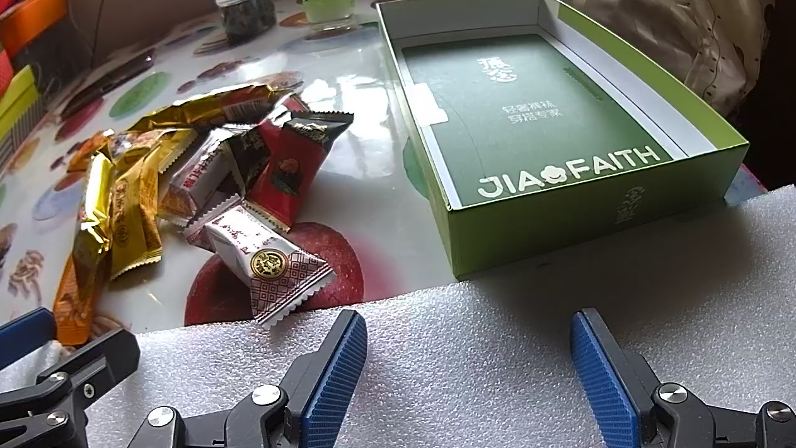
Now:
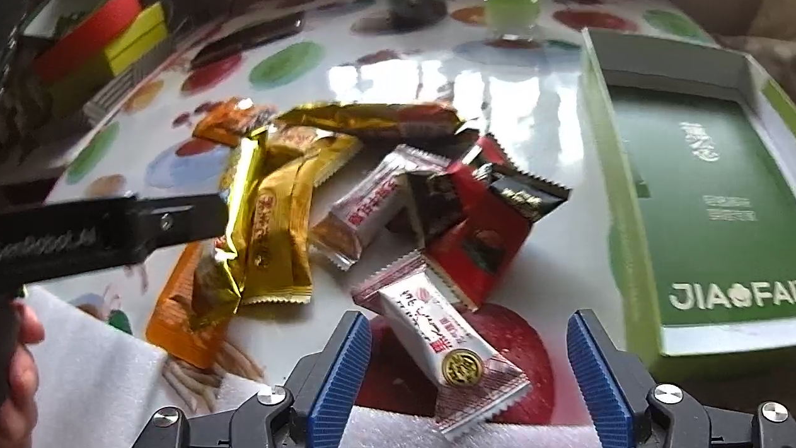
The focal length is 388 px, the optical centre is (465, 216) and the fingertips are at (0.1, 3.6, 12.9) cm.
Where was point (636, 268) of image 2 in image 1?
[425, 166]
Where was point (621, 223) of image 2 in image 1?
[412, 137]
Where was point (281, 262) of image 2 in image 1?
[136, 234]
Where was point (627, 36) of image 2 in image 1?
out of view
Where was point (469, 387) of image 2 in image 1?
[277, 278]
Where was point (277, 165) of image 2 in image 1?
[131, 164]
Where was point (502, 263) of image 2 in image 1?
[303, 183]
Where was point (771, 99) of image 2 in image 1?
[571, 23]
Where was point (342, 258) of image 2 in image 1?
[182, 218]
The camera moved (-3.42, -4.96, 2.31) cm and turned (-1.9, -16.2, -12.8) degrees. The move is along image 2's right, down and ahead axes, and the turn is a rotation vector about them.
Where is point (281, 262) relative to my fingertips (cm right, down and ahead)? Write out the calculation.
Same point in image 1: (136, 234)
Lens distortion: too large to triangulate
Estimated depth ≈ 16.1 cm
Right of the camera ≈ -8.3 cm
Down from the camera ≈ 2.1 cm
From the fingertips = (right, down, depth) - fingertips = (-8.3, 2.1, 16.1) - (0.1, 3.6, 12.9) = (-8.4, -1.5, 3.2) cm
Is that point where the fingertips would close? no
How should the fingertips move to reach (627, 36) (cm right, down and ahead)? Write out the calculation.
Same point in image 1: out of view, so can't triangulate
Estimated depth ≈ 25.2 cm
Right of the camera ≈ 12.2 cm
Down from the camera ≈ -13.6 cm
From the fingertips = (right, down, depth) - fingertips = (12.2, -13.6, 25.2) - (0.1, 3.6, 12.9) = (12.1, -17.2, 12.3) cm
Is that point where the fingertips would close? no
